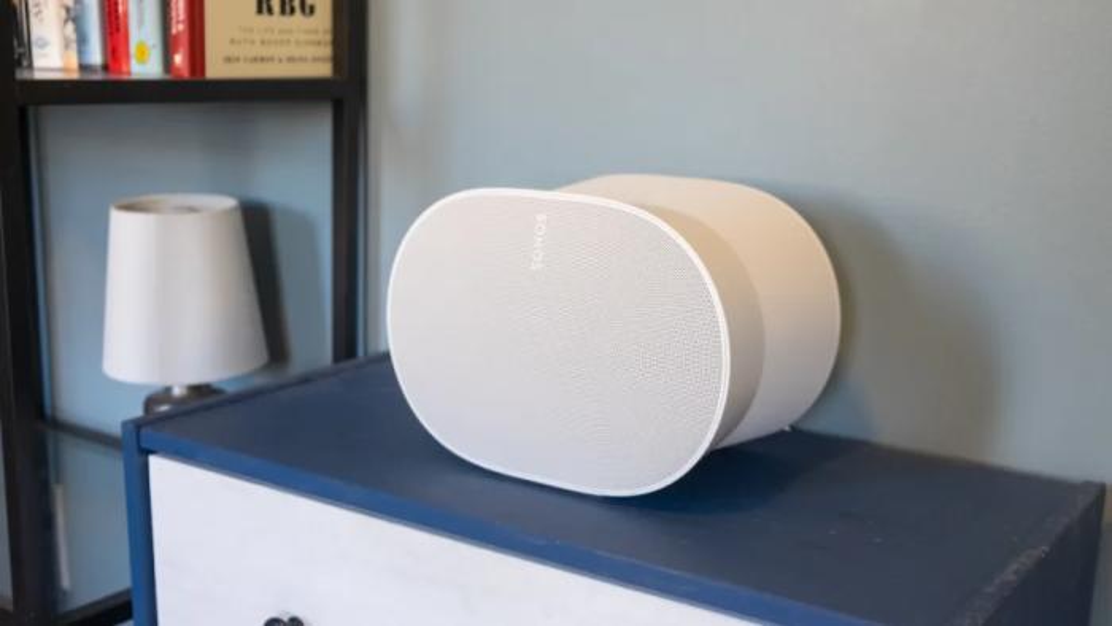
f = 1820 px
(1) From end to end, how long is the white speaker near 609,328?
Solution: about 28.6cm
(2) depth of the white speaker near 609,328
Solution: about 113.3cm
